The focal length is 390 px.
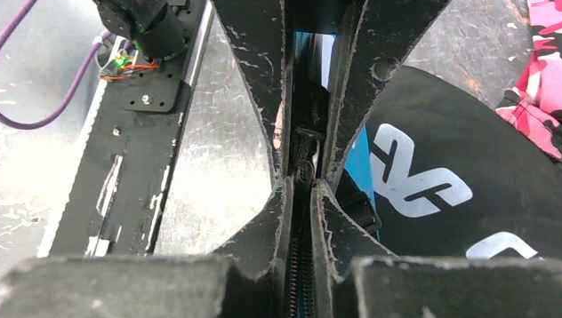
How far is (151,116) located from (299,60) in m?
0.375

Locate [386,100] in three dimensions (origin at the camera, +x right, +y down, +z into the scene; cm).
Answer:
(11.6, -6.4, 41.2)

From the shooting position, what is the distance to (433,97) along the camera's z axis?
39.9 cm

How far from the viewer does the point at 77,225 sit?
1.477 ft

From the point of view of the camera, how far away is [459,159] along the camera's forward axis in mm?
369

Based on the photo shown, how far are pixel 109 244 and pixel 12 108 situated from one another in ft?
0.814

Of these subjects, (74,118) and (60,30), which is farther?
(60,30)

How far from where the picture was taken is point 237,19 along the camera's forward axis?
0.105 m

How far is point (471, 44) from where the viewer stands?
1.423 feet

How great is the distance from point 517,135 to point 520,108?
0.088ft

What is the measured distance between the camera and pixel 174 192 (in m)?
0.445

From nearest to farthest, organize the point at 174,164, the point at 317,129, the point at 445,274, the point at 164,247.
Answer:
1. the point at 445,274
2. the point at 317,129
3. the point at 164,247
4. the point at 174,164

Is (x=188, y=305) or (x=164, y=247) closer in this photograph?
(x=188, y=305)

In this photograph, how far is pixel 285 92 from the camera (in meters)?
0.129

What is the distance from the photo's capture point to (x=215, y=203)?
43.1cm

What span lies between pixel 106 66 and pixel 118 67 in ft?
0.048

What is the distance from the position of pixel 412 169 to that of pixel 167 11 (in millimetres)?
328

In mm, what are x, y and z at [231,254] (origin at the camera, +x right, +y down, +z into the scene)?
(-10, 19, 80)

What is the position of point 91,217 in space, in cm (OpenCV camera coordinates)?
(-21.3, 6.5, 45.1)

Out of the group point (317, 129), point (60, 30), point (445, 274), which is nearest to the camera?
point (445, 274)

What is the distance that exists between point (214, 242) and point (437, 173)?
0.241m

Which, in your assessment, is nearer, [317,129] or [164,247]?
[317,129]

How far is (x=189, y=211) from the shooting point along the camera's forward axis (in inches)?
17.06
